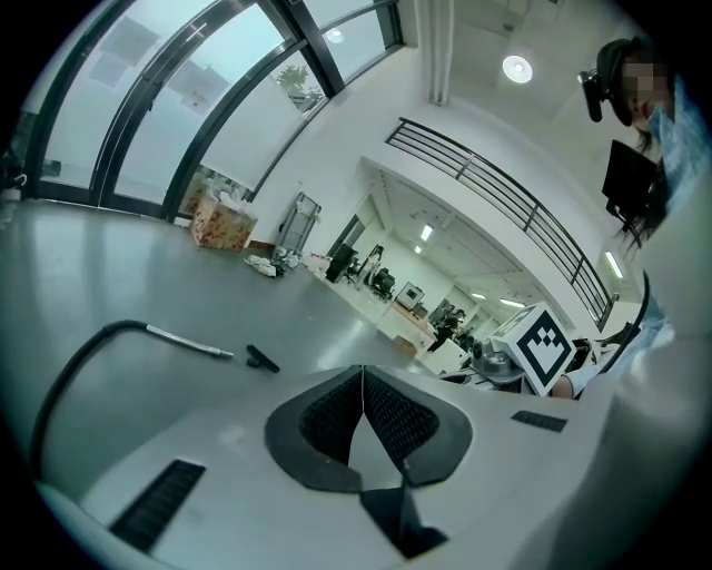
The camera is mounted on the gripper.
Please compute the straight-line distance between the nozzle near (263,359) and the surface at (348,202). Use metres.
3.41

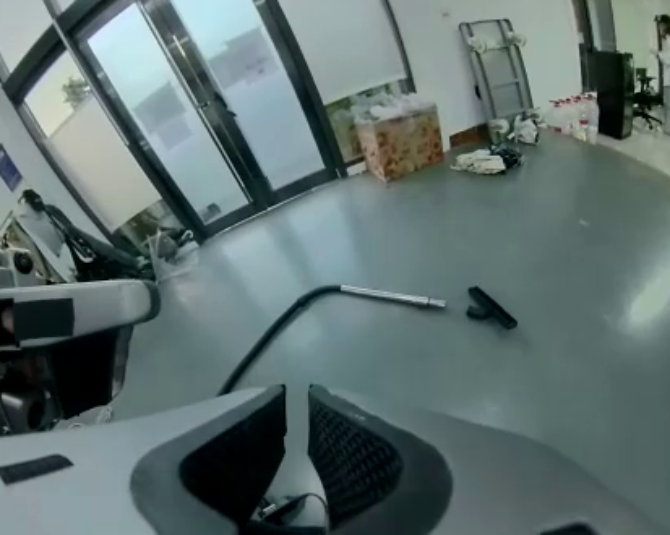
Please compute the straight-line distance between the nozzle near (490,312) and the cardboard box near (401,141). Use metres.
1.47

